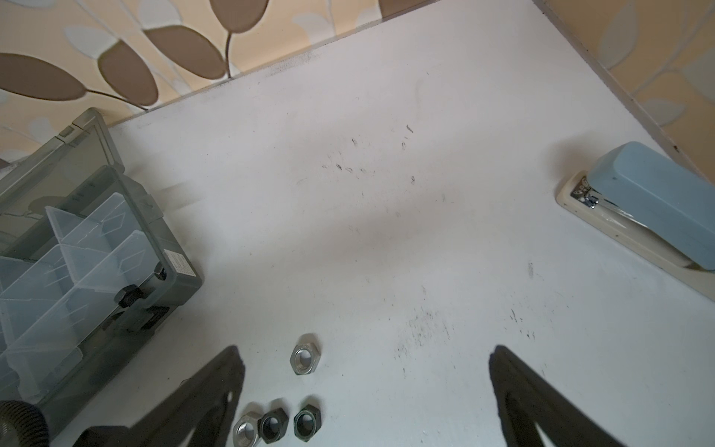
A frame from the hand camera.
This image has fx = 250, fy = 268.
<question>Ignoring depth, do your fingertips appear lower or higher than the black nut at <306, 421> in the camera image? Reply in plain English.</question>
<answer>The fingertips are higher in the camera image.</answer>
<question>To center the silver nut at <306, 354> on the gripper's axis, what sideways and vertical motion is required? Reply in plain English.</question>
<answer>Aligning the claw with the silver nut at <306, 354> in the tool frame takes 57 mm left and 130 mm down.</answer>
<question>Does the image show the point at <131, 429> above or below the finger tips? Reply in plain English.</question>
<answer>In the image, the point at <131, 429> is below the finger tips.</answer>
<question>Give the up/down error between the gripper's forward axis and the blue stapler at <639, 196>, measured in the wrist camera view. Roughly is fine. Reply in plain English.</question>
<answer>Looks like 18 mm up.</answer>
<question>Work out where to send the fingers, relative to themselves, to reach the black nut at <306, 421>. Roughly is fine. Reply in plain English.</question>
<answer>52 mm left, 161 mm down and 61 mm forward in the gripper frame.</answer>
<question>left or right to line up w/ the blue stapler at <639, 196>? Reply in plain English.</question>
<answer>Looks like right.</answer>
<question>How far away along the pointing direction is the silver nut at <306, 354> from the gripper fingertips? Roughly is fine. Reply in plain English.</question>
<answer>Looks like 99 mm.</answer>
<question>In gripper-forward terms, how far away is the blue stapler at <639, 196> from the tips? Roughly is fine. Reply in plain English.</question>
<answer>114 mm or so.</answer>
